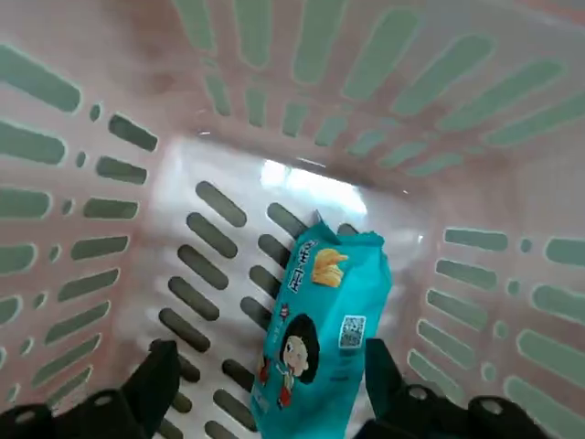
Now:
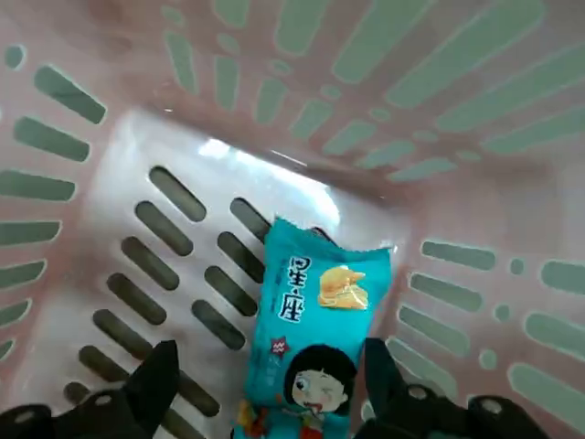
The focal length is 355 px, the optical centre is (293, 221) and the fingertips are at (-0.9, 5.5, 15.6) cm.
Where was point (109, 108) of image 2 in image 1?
[159, 137]
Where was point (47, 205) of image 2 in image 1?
[118, 223]
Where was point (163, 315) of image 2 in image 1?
[216, 312]
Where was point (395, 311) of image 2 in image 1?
[423, 295]
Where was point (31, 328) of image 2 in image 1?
[112, 324]
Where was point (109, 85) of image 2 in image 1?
[158, 118]
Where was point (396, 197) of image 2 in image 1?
[418, 191]
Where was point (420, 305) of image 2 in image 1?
[445, 287]
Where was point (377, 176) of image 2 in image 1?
[399, 174]
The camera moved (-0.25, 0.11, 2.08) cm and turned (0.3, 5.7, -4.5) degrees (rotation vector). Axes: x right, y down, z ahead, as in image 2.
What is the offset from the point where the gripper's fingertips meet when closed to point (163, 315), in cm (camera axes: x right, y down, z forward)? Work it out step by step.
Match in image 1: (216, 312)
Lens distortion: small
Without the rotation = (216, 312) rotated by (-0.3, -5.7, 4.5) degrees = (171, 309)
Parallax in x = 171 − 163 = 8 px, too small to triangulate
Depth ≈ 17.2 cm
Right of the camera = (x − centre x) × depth ÷ focal length = (163 − 293) × 17.2 ÷ 355 = -6.3 cm
Down from the camera = (y − centre y) × depth ÷ focal length = (315 − 221) × 17.2 ÷ 355 = 4.6 cm
Offset = (right, down, depth) − fingertips = (-6.3, 4.6, 17.2) − (-0.9, 5.5, 15.6) = (-5.4, -0.9, 1.6) cm
Between the fingers? no
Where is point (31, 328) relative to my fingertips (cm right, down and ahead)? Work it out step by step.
Match in image 1: (112, 324)
Lens distortion: small
Without the rotation = (112, 324) rotated by (-0.3, -5.7, 4.5) degrees = (56, 315)
Parallax in x = 56 − 31 = 25 px
Pixels from centre = 56 − 293 = -237 px
Depth = (focal length × move right − pixels from centre × move ahead) ÷ parallax = (355 × (-0.25) − (-237) × 2.08) ÷ 25 = (-88.75 − (-492.96)) ÷ 25 = 404.21 ÷ 25 = 16.2 cm
Right of the camera ≈ -12.1 cm
Down from the camera ≈ 5.0 cm
Offset = (right, down, depth) − fingertips = (-12.1, 5.0, 16.2) − (-0.9, 5.5, 15.6) = (-11.2, -0.5, 0.6) cm
Between the fingers? no
